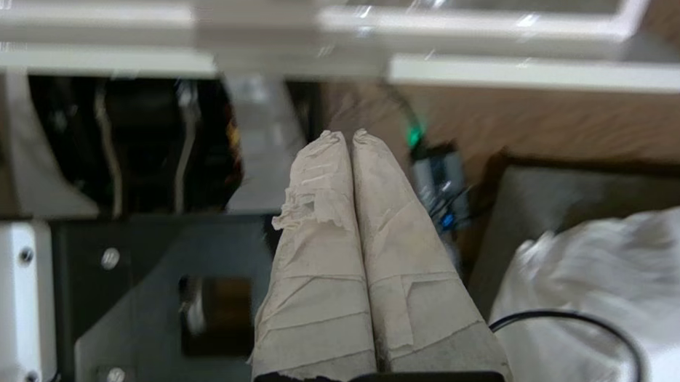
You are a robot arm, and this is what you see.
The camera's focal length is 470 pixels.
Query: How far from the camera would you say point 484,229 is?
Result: 110.5 centimeters
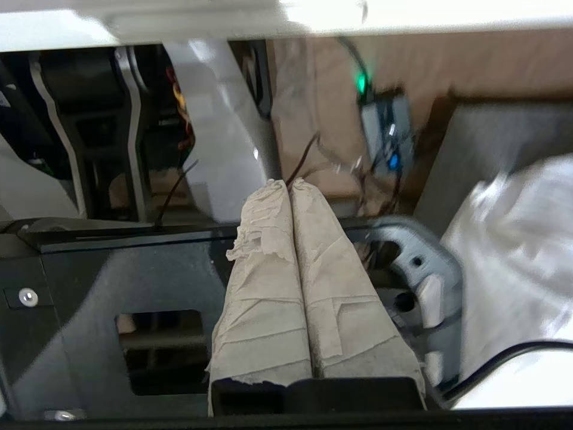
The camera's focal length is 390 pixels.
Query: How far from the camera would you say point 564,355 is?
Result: 57.8 centimeters
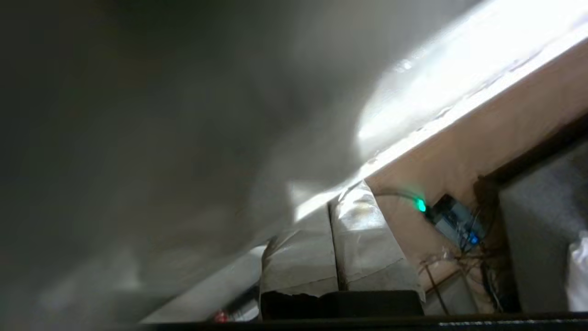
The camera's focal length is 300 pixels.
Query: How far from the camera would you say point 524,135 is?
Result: 86.1 centimeters
